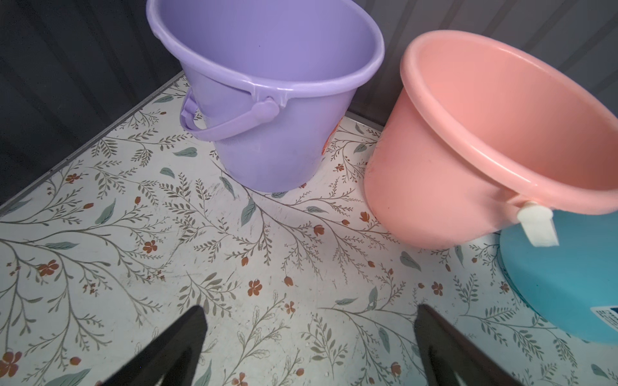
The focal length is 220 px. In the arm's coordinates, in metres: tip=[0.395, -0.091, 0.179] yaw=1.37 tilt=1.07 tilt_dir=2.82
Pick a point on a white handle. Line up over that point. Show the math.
White handle: at (535, 216)
Where the gripper would land: (276, 334)
Error right in the image ~ 0.155 m
Error up in the image ~ 0.058 m
Image right, in the arm's axes = (cos(yaw), sin(yaw)) = (cos(1.37), sin(1.37)) = (0.199, 0.980)
Image up, in the arm's axes = (-sin(yaw), cos(yaw)) = (-0.980, 0.199)
Move = error right * image right + error up * image up = 0.155 * (0.199, 0.980) + 0.058 * (-0.980, 0.199) = (-0.026, 0.163) m
Goal = tip + move = (0.395, -0.091) + (-0.026, 0.163) = (0.369, 0.072) m
Distance to move = sqrt((-0.026)**2 + 0.163**2) = 0.165 m
Already lined up (within 0.02 m)? 0.165 >= 0.02, so no
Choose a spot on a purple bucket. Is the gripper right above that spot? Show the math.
Purple bucket: at (277, 60)
Where the gripper would land: (276, 334)
Error right in the image ~ -0.032 m
Error up in the image ~ 0.305 m
Image right, in the arm's axes = (cos(yaw), sin(yaw)) = (cos(1.37), sin(1.37)) = (0.199, 0.980)
Image up, in the arm's axes = (-sin(yaw), cos(yaw)) = (-0.980, 0.199)
Move = error right * image right + error up * image up = -0.032 * (0.199, 0.980) + 0.305 * (-0.980, 0.199) = (-0.305, 0.029) m
Goal = tip + move = (0.395, -0.091) + (-0.305, 0.029) = (0.090, -0.062) m
Distance to move = sqrt((-0.305)**2 + 0.029**2) = 0.306 m
Lined up (within 0.02 m)? 0.306 >= 0.02, so no
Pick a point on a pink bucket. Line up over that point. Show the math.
Pink bucket: at (499, 138)
Where the gripper would land: (276, 334)
Error right in the image ~ 0.259 m
Error up in the image ~ 0.200 m
Image right, in the arm's axes = (cos(yaw), sin(yaw)) = (cos(1.37), sin(1.37)) = (0.199, 0.980)
Image up, in the arm's axes = (-sin(yaw), cos(yaw)) = (-0.980, 0.199)
Move = error right * image right + error up * image up = 0.259 * (0.199, 0.980) + 0.200 * (-0.980, 0.199) = (-0.144, 0.294) m
Goal = tip + move = (0.395, -0.091) + (-0.144, 0.294) = (0.251, 0.203) m
Distance to move = sqrt((-0.144)**2 + 0.294**2) = 0.327 m
Already lined up (within 0.02 m)? 0.327 >= 0.02, so no
